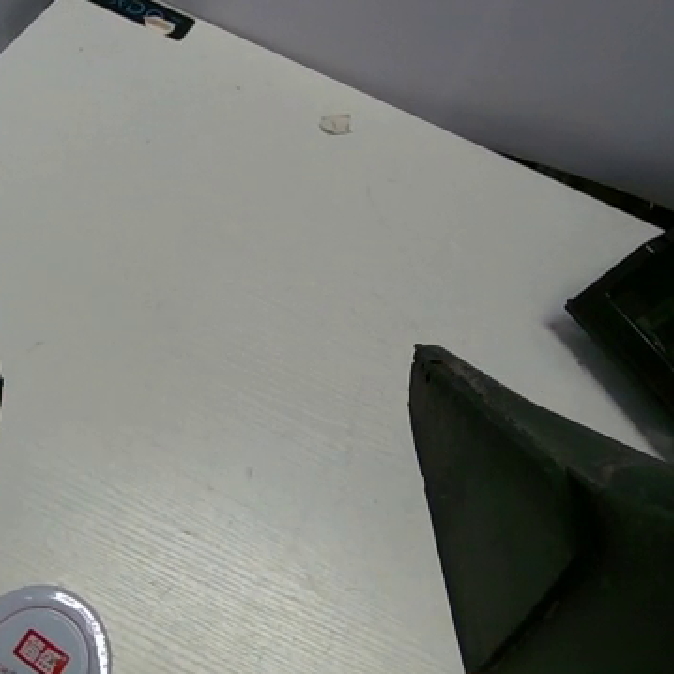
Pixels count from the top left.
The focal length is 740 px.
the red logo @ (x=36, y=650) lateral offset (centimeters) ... left by 7.1
